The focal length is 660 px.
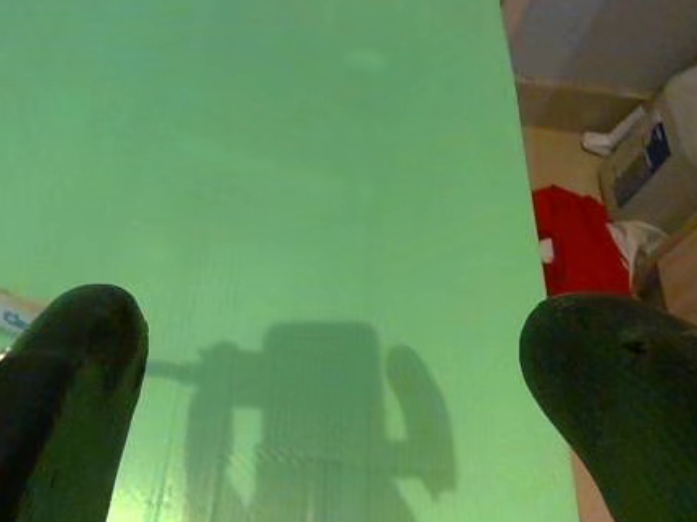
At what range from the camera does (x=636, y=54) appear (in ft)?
3.156

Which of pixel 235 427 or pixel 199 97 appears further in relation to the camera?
pixel 199 97

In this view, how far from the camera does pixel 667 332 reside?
8.0cm

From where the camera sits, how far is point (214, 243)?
28.3 cm

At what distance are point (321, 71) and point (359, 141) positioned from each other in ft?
0.178

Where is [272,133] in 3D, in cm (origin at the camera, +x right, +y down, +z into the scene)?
(-3.9, -6.4, 32.7)

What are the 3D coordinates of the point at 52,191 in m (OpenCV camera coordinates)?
(-0.133, -0.031, 0.282)

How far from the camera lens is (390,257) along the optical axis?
0.297 metres

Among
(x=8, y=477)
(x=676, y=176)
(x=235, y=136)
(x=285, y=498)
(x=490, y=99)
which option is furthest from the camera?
(x=676, y=176)

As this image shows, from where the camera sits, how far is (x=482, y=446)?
0.841 feet

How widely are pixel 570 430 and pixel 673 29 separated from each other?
99.2 cm

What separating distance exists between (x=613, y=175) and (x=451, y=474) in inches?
32.65

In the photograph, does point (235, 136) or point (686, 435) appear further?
point (235, 136)

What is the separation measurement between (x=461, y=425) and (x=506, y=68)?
0.224m

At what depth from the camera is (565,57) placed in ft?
3.176

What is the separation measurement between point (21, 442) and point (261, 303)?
211 millimetres

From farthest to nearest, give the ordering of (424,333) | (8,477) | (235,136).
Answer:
(235,136)
(424,333)
(8,477)

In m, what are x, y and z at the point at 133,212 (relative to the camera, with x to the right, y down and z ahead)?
(-0.096, -0.022, 0.284)

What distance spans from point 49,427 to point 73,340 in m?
0.017

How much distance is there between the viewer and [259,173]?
310 millimetres

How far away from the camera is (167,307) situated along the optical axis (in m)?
0.261

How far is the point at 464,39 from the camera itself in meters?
0.398

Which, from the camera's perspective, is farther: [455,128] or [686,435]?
[455,128]
